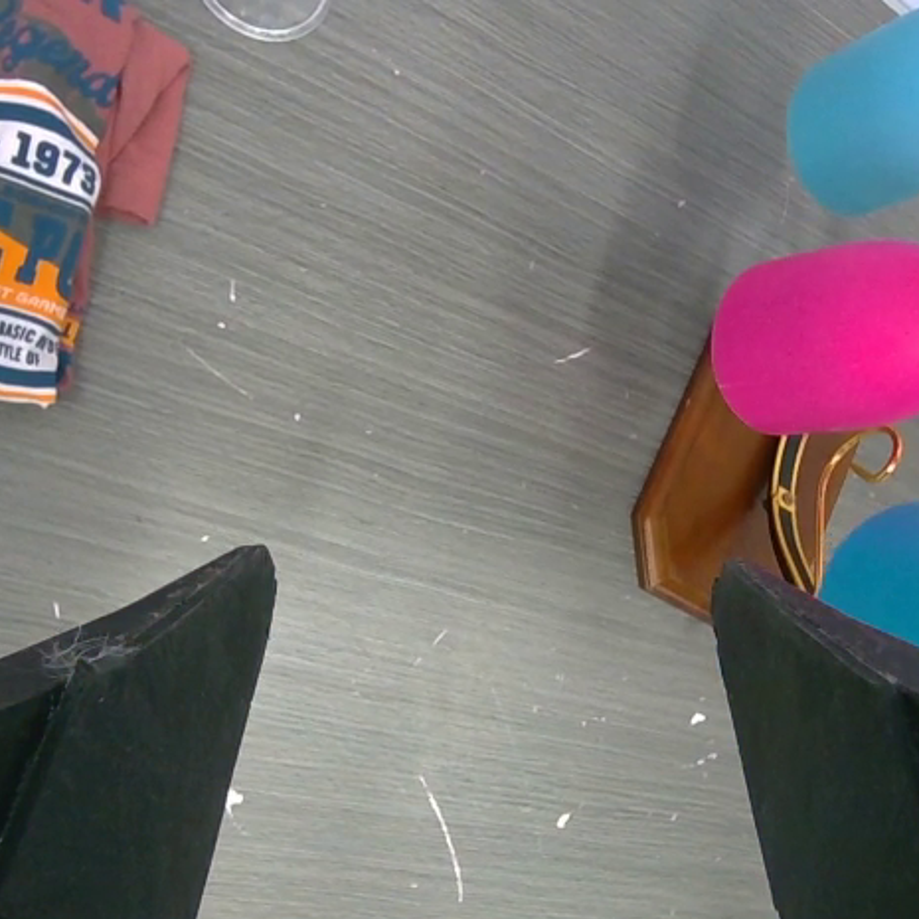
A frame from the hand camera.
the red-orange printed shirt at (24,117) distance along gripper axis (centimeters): 22.3
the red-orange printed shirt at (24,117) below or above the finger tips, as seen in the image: above
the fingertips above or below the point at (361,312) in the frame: below
